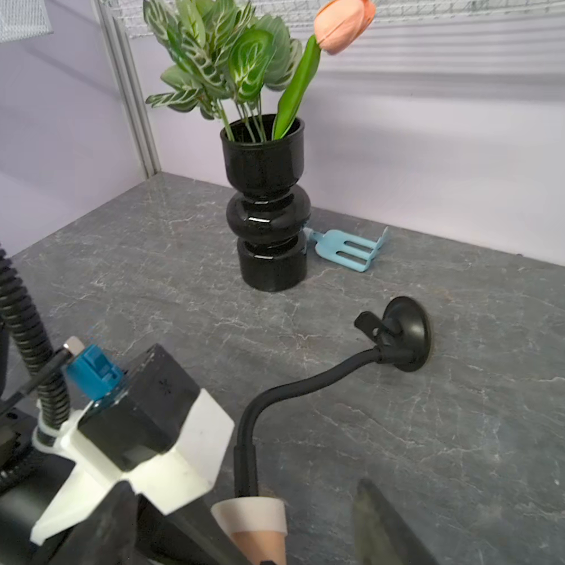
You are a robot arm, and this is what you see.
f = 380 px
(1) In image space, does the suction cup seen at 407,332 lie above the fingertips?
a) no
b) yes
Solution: b
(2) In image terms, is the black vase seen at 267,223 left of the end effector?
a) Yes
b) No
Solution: b
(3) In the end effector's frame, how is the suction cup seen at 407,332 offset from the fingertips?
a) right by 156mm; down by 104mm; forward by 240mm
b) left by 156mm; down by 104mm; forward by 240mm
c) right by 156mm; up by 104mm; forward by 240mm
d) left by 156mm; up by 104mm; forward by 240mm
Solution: a
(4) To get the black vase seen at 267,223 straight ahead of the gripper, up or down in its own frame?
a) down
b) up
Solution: a
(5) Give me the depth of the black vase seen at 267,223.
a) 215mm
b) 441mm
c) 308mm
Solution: b
